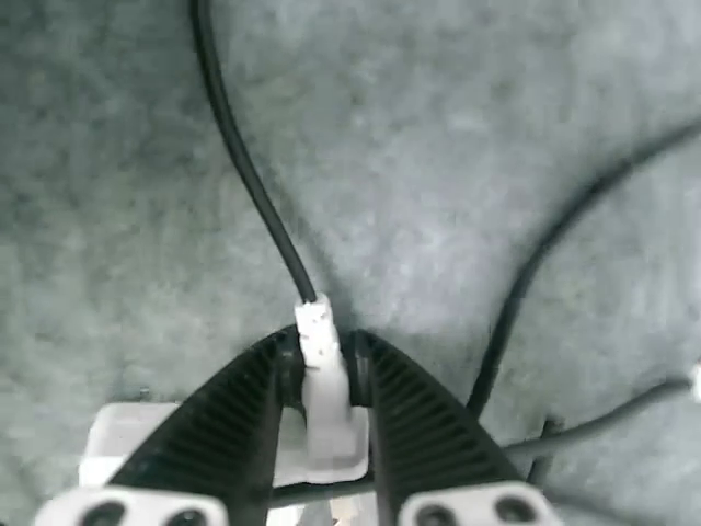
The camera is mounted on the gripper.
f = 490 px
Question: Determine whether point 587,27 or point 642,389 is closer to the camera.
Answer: Point 587,27 is closer to the camera.

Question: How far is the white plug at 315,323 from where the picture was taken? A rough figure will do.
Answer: Depth: 0.11 meters.

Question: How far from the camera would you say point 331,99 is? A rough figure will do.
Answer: 0.10 meters or so.

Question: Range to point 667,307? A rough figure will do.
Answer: Depth: 0.13 meters.

